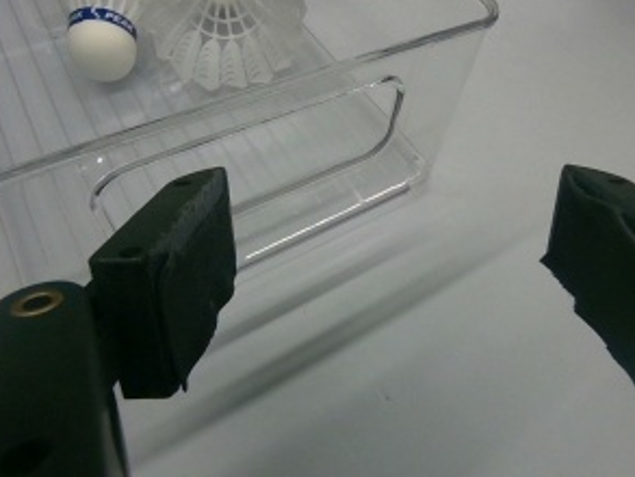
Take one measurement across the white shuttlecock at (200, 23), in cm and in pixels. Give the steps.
Actual size ≈ 6.7 cm
Edges: (141, 23), (300, 23)
Size in the image = 300 - 141 = 159 px
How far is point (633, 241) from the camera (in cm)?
8.0
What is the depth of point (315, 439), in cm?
13.7
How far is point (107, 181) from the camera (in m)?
0.101
